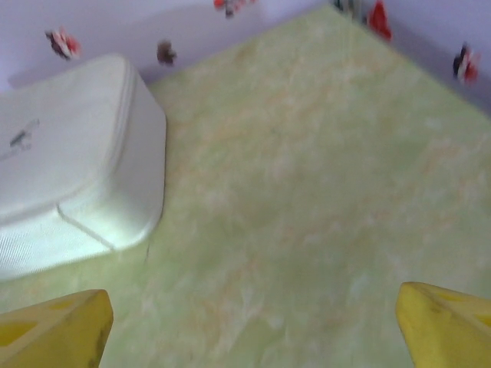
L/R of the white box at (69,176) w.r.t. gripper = left
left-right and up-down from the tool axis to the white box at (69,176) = left 159 mm, down 31 mm
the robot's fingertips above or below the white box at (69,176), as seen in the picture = below
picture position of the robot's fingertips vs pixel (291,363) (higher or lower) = higher
